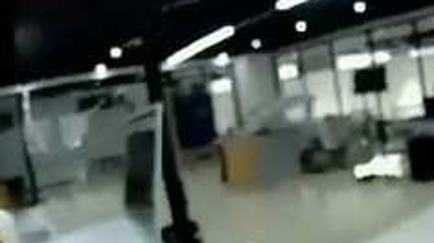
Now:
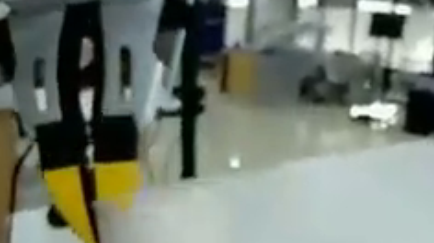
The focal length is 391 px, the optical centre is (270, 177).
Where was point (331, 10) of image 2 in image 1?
[313, 75]
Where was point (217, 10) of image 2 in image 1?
[203, 99]
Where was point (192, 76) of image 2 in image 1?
[182, 211]
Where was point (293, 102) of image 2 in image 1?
[295, 176]
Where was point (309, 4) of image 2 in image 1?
[290, 75]
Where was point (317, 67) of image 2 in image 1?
[311, 138]
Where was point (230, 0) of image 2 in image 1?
[213, 87]
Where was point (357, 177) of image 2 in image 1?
out of view
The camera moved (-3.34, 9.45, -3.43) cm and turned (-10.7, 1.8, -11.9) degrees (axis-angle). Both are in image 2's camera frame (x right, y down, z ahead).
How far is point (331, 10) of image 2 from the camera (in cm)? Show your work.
Same point in image 1: (313, 75)
Lens distortion: too large to triangulate
Estimated depth: about 567.5 cm
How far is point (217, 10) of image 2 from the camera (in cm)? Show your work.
Same point in image 1: (203, 99)
Lens distortion: too large to triangulate
Estimated depth: about 563.4 cm
